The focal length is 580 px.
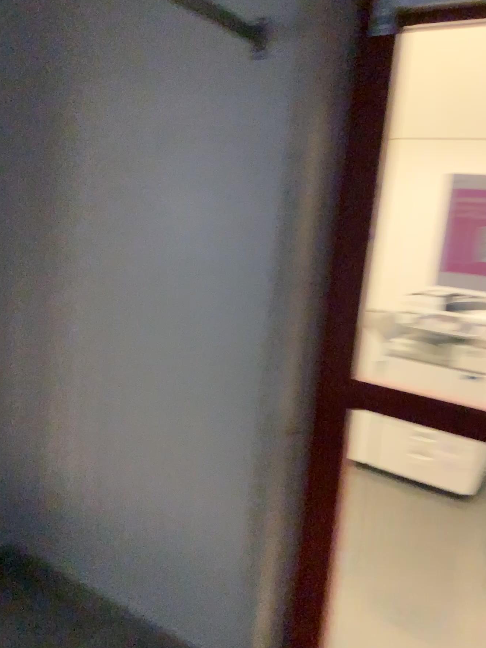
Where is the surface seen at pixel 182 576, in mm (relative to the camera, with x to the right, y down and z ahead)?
(-202, 848, 1962)

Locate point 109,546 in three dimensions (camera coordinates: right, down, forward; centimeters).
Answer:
(-49, 81, 213)

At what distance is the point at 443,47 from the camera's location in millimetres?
3867

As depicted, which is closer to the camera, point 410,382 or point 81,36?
point 81,36

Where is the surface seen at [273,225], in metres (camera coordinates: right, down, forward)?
(0.08, -0.27, 1.61)

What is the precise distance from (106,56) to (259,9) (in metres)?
0.58

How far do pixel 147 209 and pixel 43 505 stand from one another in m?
1.27

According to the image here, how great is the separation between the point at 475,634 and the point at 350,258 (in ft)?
5.51

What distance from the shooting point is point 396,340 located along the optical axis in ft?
11.8

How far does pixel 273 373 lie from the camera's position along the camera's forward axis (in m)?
1.68

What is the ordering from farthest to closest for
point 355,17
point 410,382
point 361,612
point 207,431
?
1. point 410,382
2. point 361,612
3. point 207,431
4. point 355,17

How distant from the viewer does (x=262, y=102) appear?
5.25 ft

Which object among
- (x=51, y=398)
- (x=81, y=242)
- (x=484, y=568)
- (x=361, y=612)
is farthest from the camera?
(x=484, y=568)

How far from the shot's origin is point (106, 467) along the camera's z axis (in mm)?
2095

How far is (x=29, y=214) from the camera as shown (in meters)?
2.16

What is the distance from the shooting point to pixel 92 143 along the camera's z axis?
1956 millimetres

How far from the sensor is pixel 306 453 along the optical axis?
176 centimetres

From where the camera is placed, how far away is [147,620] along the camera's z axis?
2.06 meters

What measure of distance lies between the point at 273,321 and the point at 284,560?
788 mm

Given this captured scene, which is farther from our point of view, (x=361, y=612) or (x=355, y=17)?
(x=361, y=612)

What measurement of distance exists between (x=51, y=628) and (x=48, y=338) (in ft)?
3.44

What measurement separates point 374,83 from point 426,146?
8.61 ft

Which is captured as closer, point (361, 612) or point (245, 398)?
point (245, 398)
